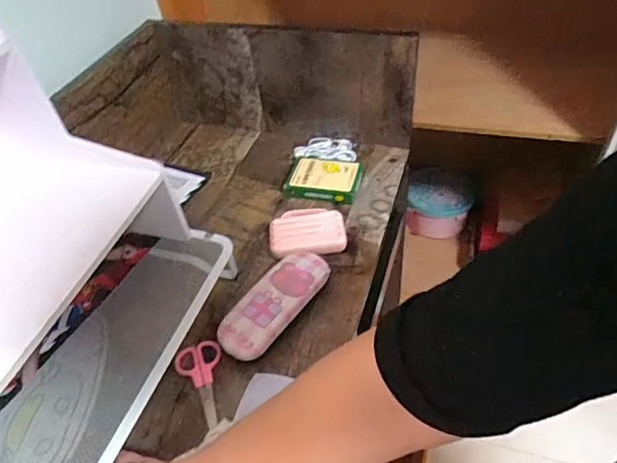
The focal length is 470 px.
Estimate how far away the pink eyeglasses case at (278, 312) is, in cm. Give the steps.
Endpoints: (316, 254), (227, 354)
Real span: about 15.8 cm
Span in the image = sqrt((316 - 227)^2 + (354 - 254)^2) = 134 px
Depth = focal length * real span / span in the image = 470 * 15.8 / 134 = 55.4 cm
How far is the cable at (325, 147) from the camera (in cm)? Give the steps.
Endpoints: (293, 150), (357, 153)
Real span: about 10.5 cm
Span in the image = sqrt((357 - 293)^2 + (153 - 150)^2) = 64 px
Depth = focal length * real span / span in the image = 470 * 10.5 / 64 = 77.1 cm
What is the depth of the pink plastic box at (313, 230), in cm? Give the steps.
Endpoints: (269, 235), (345, 229)
Real span: about 10.5 cm
Span in the image = sqrt((345 - 269)^2 + (235 - 229)^2) = 76 px
Depth = focal length * real span / span in the image = 470 * 10.5 / 76 = 64.9 cm
